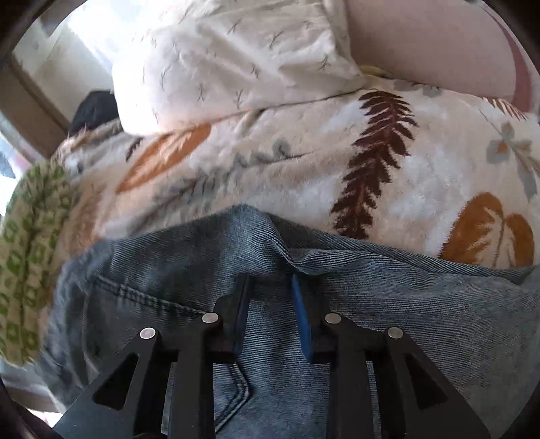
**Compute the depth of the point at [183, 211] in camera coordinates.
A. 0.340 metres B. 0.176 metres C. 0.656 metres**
B.

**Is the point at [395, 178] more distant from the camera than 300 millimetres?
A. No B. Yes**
A.

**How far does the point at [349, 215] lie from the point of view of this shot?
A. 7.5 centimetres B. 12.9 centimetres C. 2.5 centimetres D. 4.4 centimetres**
B.

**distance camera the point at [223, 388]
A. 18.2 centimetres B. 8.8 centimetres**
B.

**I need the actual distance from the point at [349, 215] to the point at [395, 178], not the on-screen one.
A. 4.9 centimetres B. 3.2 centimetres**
A.

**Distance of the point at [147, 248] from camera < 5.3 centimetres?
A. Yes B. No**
B.

